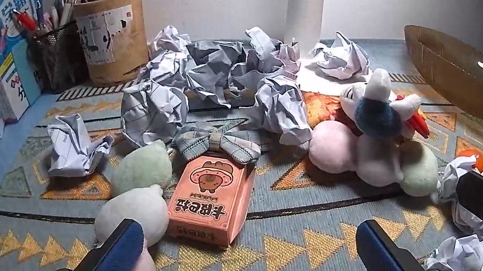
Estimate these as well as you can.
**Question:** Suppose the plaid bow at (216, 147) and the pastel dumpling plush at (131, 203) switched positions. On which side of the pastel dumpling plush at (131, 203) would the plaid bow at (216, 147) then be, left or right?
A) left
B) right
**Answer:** A

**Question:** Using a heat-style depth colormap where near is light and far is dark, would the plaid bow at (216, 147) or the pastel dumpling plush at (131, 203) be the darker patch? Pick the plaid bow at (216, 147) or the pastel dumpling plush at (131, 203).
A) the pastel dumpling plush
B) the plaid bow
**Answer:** B

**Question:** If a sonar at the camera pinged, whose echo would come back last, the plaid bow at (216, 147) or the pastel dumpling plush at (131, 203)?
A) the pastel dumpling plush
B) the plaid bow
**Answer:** B

